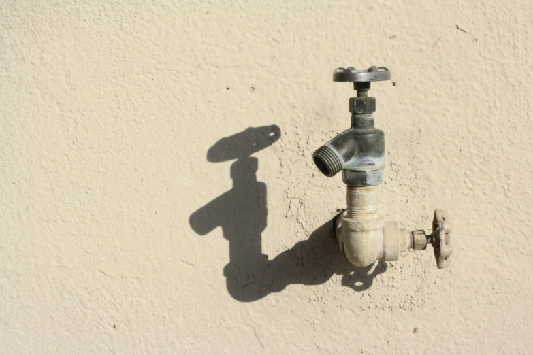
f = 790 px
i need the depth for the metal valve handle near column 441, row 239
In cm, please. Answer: About 75.9 centimetres
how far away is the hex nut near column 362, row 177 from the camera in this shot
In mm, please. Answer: About 738 millimetres
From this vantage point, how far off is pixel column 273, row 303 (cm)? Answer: About 84.7 centimetres
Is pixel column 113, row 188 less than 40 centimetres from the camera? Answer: Nope
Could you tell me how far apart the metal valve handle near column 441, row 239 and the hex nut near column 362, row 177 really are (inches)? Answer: About 3.9 inches
